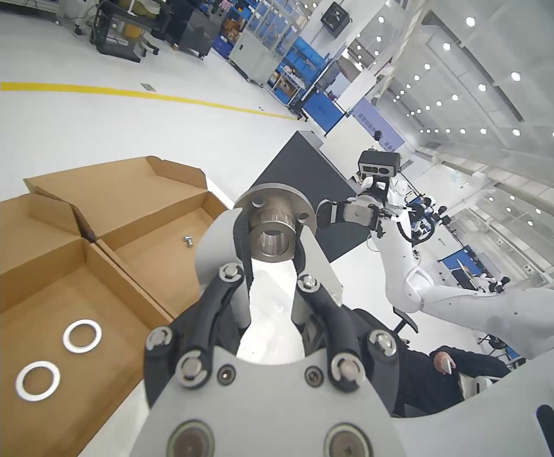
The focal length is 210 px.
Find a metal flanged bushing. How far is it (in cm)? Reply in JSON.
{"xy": [275, 210], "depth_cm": 13.3}
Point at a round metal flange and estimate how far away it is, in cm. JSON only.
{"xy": [70, 346], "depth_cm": 27.7}
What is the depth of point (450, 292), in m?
0.50
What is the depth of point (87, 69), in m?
1.71
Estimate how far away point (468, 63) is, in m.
4.39
